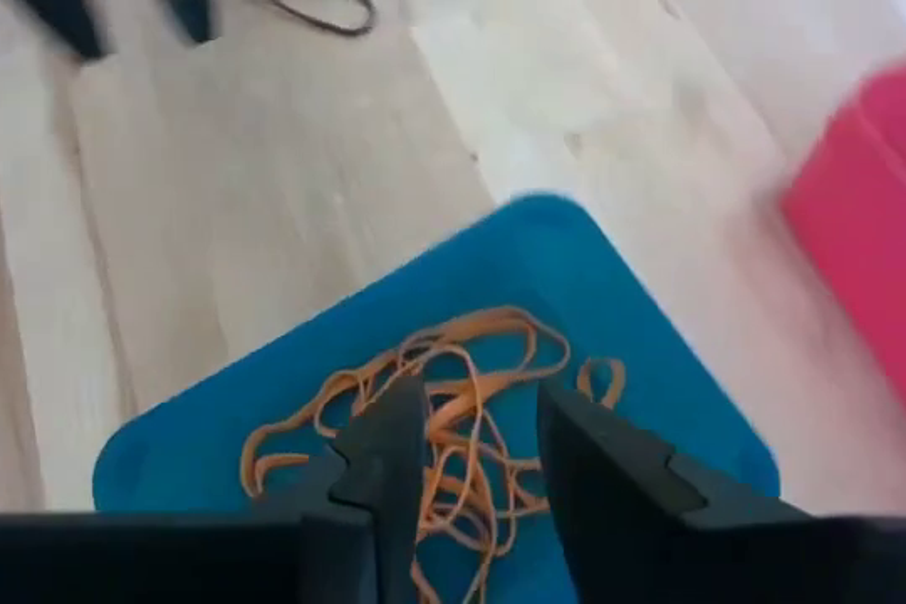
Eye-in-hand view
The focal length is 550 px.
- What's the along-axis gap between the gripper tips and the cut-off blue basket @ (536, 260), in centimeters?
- About 12.2cm
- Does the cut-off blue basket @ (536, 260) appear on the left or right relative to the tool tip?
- Right
